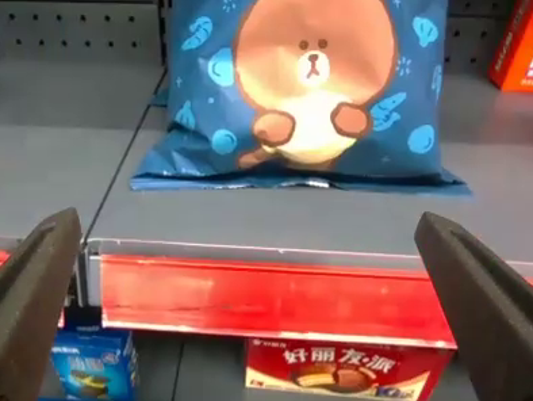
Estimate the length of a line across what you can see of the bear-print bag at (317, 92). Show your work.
Actual span ≈ 16.1 cm
Endpoints: (168, 92), (438, 92)
Apparent span = 438 - 168 = 270 px
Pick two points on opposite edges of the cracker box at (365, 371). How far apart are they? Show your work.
Actual span ≈ 24.3 cm
Endpoints: (247, 365), (438, 376)
Apparent span = √((438 - 247)² + (376 - 365)²) = 191 px
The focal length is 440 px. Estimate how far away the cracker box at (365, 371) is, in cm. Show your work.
Distance = focal length · actual span / apparent span = 440 · 24.3 / 191 = 56.0 cm
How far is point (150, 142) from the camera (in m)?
0.33
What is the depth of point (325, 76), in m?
0.24
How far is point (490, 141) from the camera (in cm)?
33.9
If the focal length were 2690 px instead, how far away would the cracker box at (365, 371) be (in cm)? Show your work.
Distance = focal length · actual span / apparent span = 2690 · 24.3 / 191 = 342.2 cm
